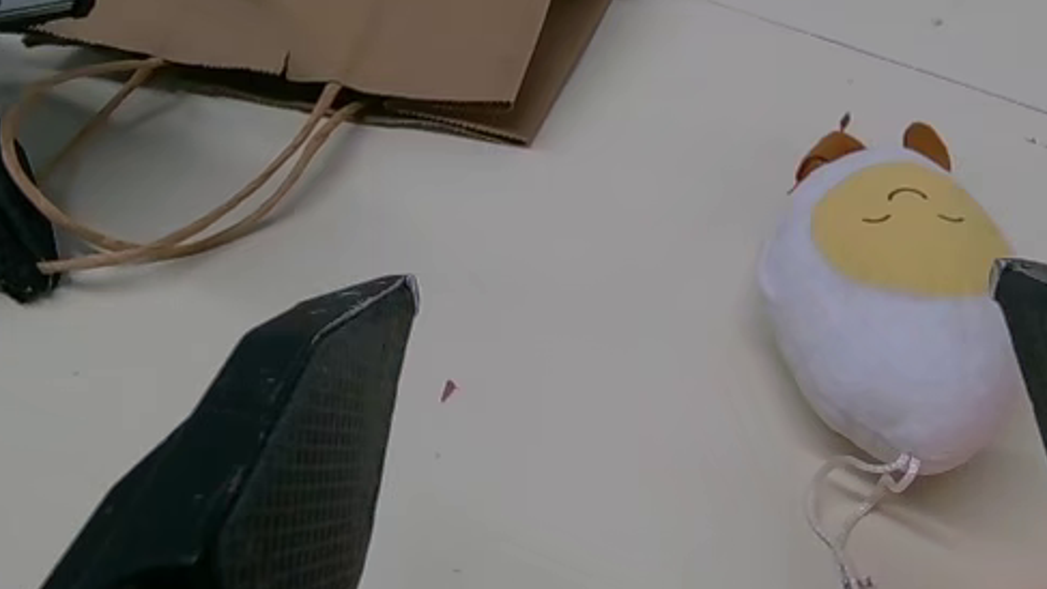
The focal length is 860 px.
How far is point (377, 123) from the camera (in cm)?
30.3
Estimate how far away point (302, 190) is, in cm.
27.5
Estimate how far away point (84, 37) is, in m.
0.31
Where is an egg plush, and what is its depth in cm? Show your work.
Position in the image: (876, 269)
Opposite edges: (790, 365), (999, 229)
Apparent size = sqrt((999 - 790)^2 + (365 - 229)^2) = 249 px
Real size: about 5.9 cm
Depth = focal length * real size / apparent size = 860 * 5.9 / 249 = 20.4 cm
